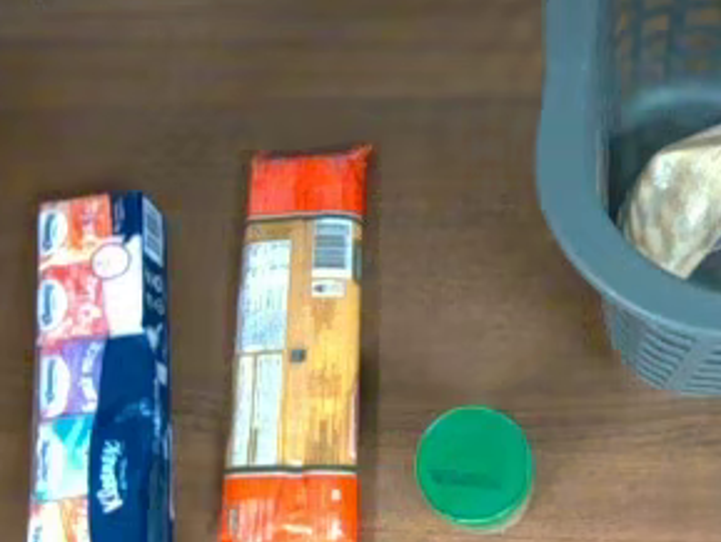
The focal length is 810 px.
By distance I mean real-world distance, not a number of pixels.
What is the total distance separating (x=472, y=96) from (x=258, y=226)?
0.637 ft

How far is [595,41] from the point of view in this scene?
0.991 feet

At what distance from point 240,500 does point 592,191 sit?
33.8cm

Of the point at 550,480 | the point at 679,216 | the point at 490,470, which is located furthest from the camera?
the point at 550,480

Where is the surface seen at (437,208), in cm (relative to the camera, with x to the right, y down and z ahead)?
(5.9, -4.6, 60.2)

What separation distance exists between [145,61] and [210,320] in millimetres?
247

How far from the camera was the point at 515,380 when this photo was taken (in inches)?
21.21

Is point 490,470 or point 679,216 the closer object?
point 490,470

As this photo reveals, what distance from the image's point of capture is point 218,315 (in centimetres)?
60.7

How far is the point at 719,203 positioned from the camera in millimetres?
470

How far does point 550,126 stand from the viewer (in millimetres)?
289

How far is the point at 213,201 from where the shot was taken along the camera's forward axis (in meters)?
0.646

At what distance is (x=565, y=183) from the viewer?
0.279 m

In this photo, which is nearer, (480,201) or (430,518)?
(430,518)

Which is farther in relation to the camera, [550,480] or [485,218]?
[485,218]

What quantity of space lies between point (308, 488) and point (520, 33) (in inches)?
15.24

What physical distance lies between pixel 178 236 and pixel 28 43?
0.814 feet

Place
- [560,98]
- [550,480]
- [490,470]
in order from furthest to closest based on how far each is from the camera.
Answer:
[550,480]
[490,470]
[560,98]

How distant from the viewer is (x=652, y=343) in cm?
37.5

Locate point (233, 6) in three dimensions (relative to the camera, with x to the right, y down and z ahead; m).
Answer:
(-0.104, -0.223, 0.719)

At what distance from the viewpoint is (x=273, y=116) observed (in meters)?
0.666

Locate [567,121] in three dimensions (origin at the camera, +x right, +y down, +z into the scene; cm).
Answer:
(7.5, -5.4, 28.8)

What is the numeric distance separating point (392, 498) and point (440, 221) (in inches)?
7.96
